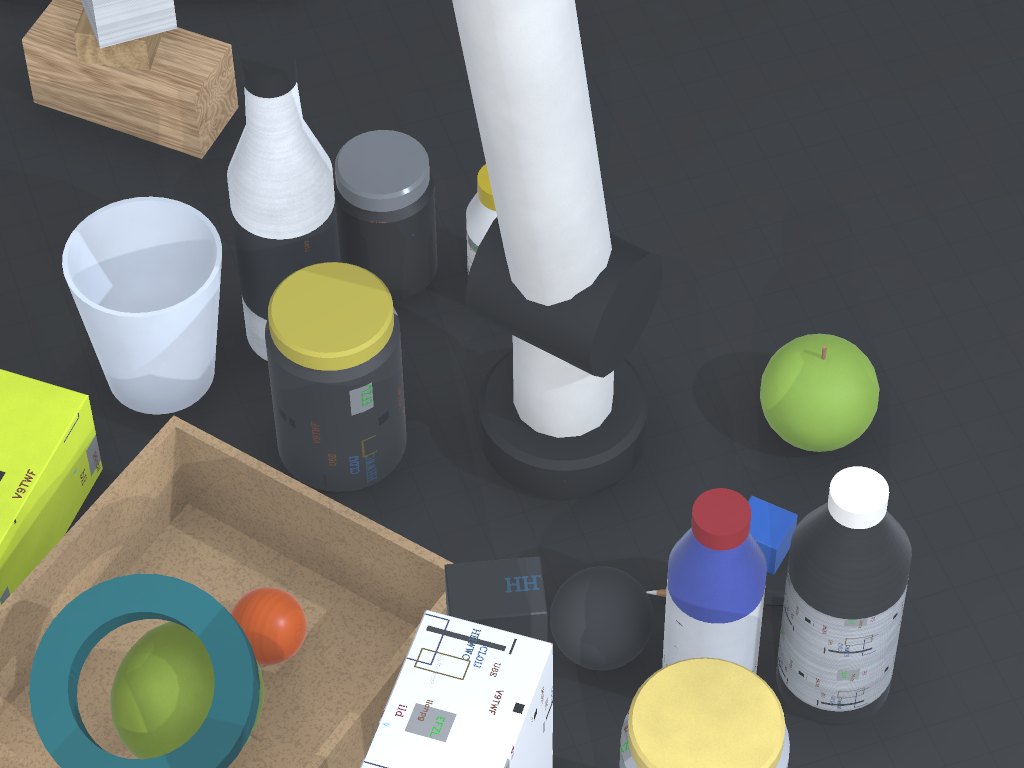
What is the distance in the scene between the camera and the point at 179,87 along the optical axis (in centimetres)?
183.0

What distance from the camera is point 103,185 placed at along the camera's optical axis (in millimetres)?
1856

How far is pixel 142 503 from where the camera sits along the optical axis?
1.645 meters

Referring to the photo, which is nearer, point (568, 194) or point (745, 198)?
point (568, 194)

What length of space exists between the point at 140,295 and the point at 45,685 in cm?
31.8

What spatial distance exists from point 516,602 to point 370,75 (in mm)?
576

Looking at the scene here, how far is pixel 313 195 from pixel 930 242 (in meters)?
0.405

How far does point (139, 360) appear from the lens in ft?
5.542

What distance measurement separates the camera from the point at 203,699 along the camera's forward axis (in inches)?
60.06

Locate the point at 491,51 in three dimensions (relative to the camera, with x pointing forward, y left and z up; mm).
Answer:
(1391, 10, 157)

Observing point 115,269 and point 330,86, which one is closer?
point 115,269

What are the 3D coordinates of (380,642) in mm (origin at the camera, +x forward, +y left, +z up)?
(1635, 73, -143)

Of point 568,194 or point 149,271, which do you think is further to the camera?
point 149,271

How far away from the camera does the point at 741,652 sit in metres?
1.560

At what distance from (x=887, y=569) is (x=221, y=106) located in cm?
59.0

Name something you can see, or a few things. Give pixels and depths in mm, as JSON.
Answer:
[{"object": "jar", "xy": [387, 210], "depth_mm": 1725}, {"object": "block", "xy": [130, 97], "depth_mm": 1853}]

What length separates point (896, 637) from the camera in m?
1.564

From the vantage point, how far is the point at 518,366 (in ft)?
5.441
